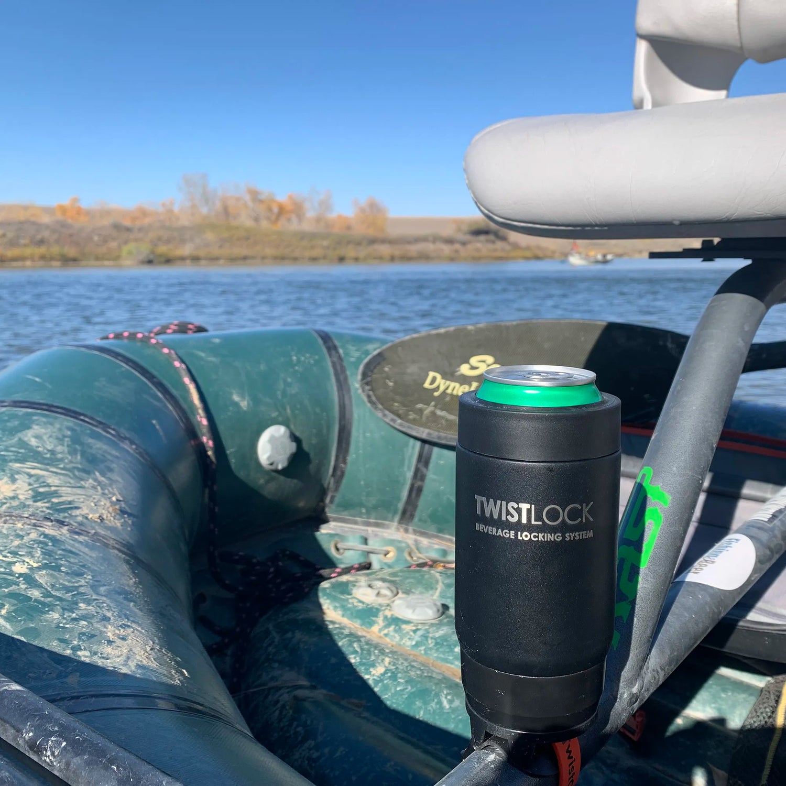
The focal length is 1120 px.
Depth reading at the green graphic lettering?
0.667 m.
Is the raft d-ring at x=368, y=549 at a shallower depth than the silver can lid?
No.
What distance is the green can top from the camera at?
0.533 m.
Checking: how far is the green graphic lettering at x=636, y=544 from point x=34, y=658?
0.356 m.
